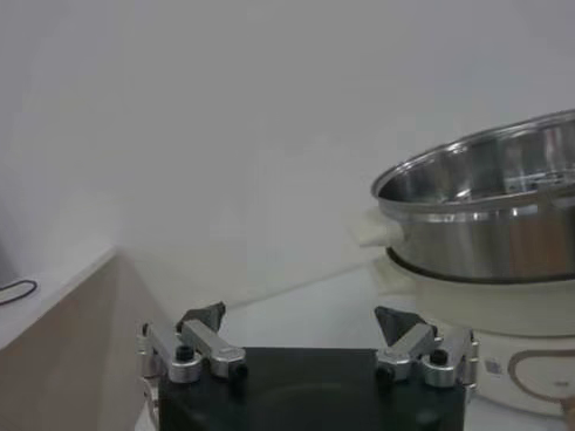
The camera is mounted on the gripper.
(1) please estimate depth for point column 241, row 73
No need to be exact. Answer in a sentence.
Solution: Seen from the camera, point column 241, row 73 lies at a depth of 69cm.
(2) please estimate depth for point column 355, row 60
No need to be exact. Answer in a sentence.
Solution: Seen from the camera, point column 355, row 60 lies at a depth of 68cm.
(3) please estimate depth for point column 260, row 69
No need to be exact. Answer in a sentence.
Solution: Seen from the camera, point column 260, row 69 lies at a depth of 69cm.
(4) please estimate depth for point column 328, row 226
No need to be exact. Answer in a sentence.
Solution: Seen from the camera, point column 328, row 226 lies at a depth of 76cm.
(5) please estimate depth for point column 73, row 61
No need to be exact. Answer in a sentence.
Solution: Seen from the camera, point column 73, row 61 lies at a depth of 69cm.
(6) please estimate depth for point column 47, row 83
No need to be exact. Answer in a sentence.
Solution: Seen from the camera, point column 47, row 83 lies at a depth of 70cm.
